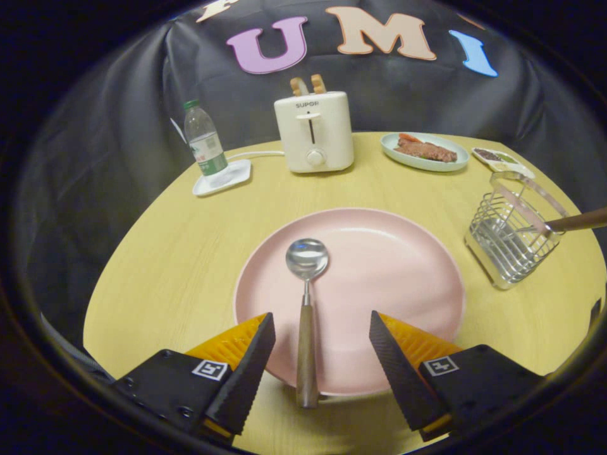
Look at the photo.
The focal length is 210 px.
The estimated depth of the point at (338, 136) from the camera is 12.5 inches.
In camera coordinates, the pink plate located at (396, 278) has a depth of 7.1 inches.
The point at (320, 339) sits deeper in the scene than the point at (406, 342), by 2.6 inches.
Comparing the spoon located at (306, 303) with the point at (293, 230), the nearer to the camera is the spoon located at (306, 303).
